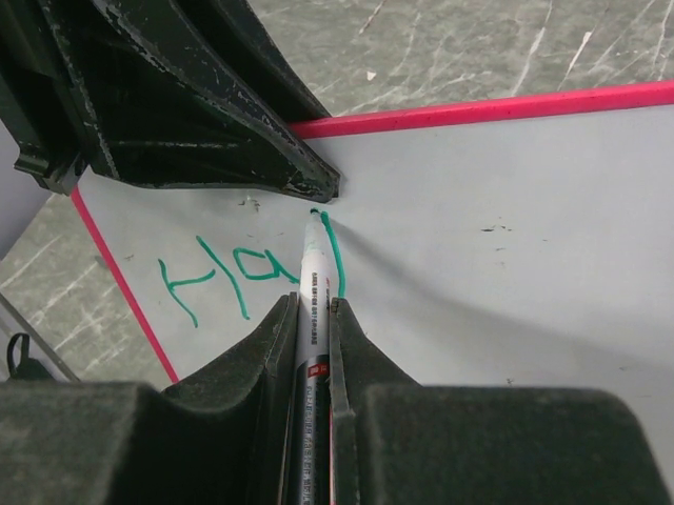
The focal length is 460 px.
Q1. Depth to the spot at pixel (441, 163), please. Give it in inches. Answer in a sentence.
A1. The depth is 6.4 inches.

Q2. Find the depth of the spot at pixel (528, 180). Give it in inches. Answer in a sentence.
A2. Its depth is about 6.1 inches.

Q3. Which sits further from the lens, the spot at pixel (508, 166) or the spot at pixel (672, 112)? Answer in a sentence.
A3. That's the spot at pixel (508, 166).

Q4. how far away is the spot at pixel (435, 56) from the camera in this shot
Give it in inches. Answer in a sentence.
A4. Its depth is about 18.4 inches.

